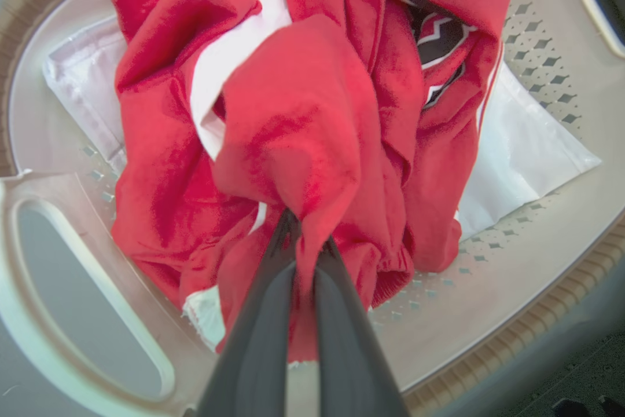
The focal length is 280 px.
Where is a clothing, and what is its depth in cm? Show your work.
Location: (388, 152)
Edge pixels: (119, 180), (466, 180)
Apparent size = 466 − 119 = 347 px
Physical size ≈ 17.0 cm
Distance from the camera = focal length × physical size / apparent size = 280 × 17.0 / 347 = 13.7 cm
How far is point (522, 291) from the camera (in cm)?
13.7
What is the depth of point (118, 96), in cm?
12.7
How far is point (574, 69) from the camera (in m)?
0.16
